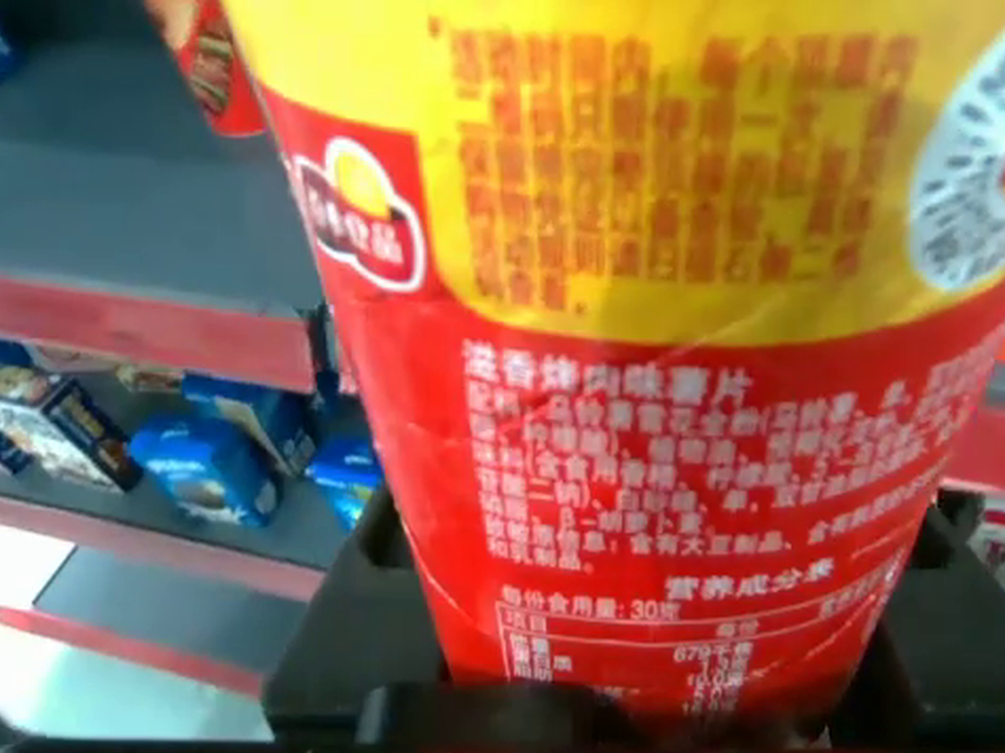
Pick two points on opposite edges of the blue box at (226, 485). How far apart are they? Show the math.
True span ≈ 15.5 cm
Endpoints: (157, 417), (264, 523)
Span in the image = √((264 − 157)² + (523 − 417)²) = 151 px
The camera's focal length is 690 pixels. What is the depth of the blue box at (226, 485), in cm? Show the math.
Distance from the camera = focal length × true span ÷ span in the image = 690 × 15.5 ÷ 151 = 70.8 cm
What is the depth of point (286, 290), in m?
0.399
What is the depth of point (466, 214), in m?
0.042
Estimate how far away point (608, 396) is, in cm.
4.7
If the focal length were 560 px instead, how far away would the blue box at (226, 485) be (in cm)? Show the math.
Distance from the camera = focal length × true span ÷ span in the image = 560 × 15.5 ÷ 151 = 57.5 cm
